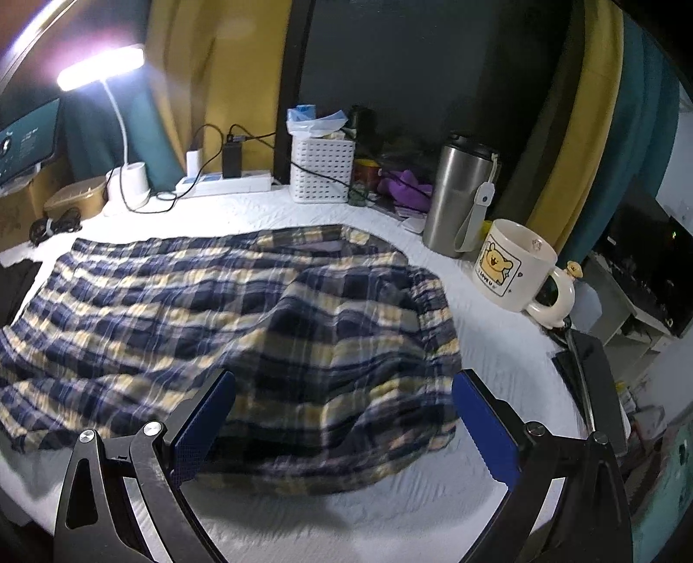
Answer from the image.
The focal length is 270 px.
From where the camera sits, does the point at (426, 249) lie nearer than the point at (177, 330)? -> no
So is the point at (351, 79) further from the camera than 30 cm, would you say? -> yes
From the camera, how far is the point at (546, 401)? -> 18.0 cm
What's the additional depth of the point at (545, 379) compared with the point at (409, 340)? -> 2.7 cm
Find the distance between the point at (138, 301) and the camera. -> 19.3 cm
